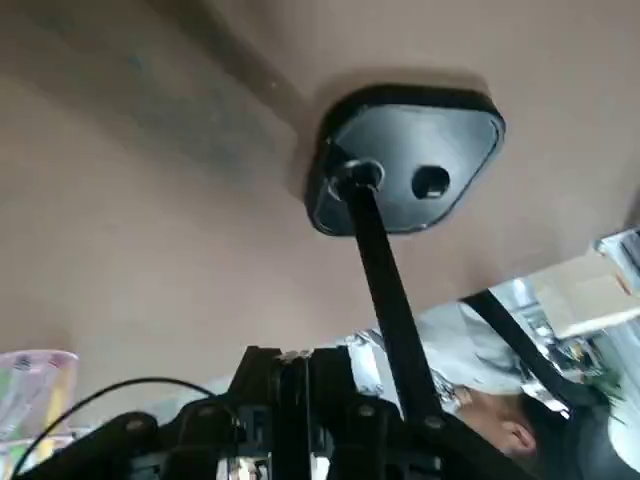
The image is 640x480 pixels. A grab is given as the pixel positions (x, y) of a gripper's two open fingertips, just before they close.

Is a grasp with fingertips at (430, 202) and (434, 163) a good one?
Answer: Yes

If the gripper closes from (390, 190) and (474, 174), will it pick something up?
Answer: No

